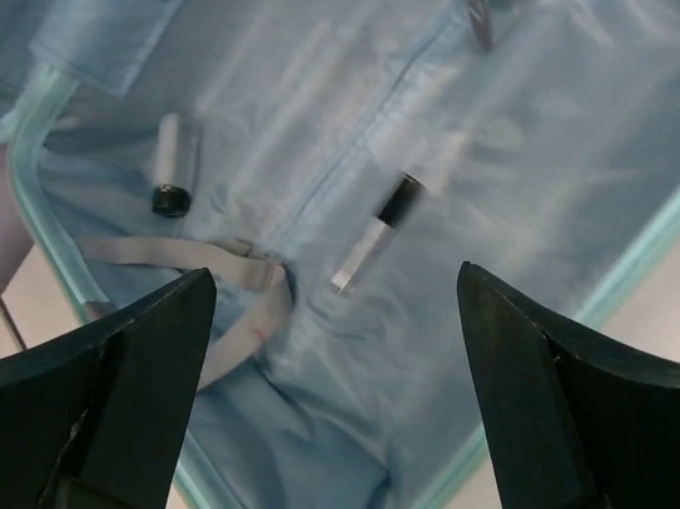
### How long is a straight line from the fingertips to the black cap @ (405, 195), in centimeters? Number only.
19.8

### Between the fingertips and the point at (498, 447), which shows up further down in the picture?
the point at (498, 447)

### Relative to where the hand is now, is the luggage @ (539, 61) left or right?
right

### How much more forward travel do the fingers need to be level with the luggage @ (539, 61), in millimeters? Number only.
194

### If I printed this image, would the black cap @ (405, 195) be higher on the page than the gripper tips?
yes

